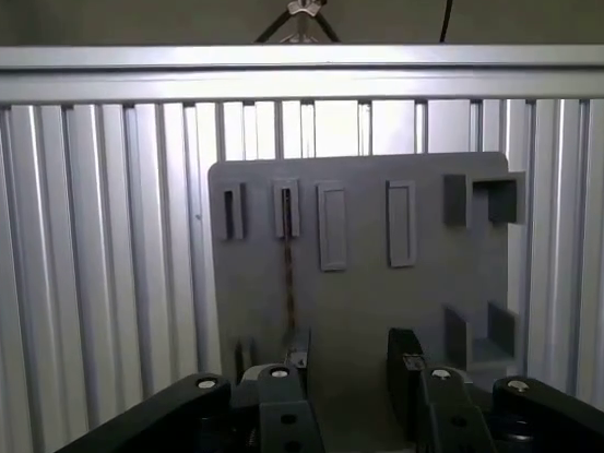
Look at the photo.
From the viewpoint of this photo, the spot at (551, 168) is 30.2 cm away.
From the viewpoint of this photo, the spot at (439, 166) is 29.2 cm away.
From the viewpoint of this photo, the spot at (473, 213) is 29.7 cm away.
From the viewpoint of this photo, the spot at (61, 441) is 31.1 cm away.
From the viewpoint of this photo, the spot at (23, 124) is 28.8 cm away.
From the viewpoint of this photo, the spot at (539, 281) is 31.1 cm away.
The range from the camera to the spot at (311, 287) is 29.8 cm.
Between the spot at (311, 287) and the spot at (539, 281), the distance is 16.8 cm.
